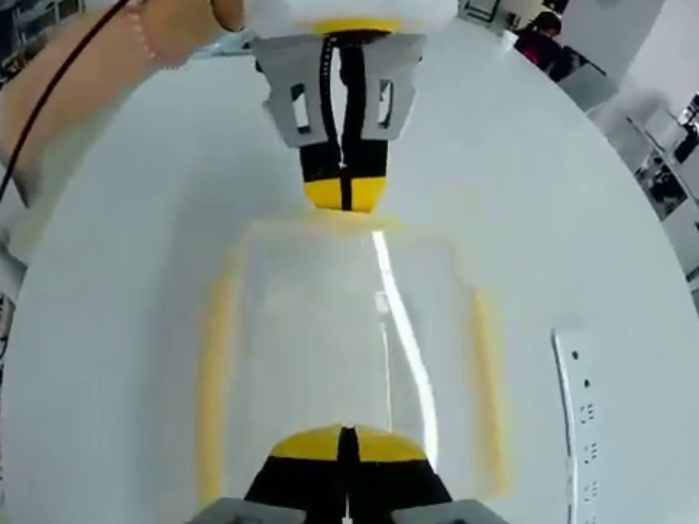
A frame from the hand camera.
Is the spot at pixel [170, 503] more remote from the camera than the spot at pixel [455, 188]?
A: No
B: Yes
A
What is the true 3D distance from the spot at pixel [170, 503] to the spot at pixel [253, 223]?
A: 23.1 centimeters
B: 13.1 centimeters
A
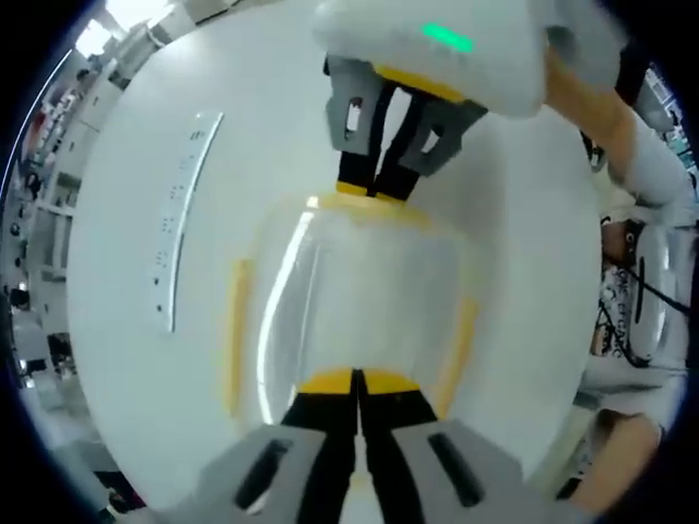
What is the true 3D distance from the spot at pixel [339, 344] to the spot at pixel [521, 273]?
A: 6.5 centimeters
B: 19.4 centimeters
C: 11.2 centimeters
B
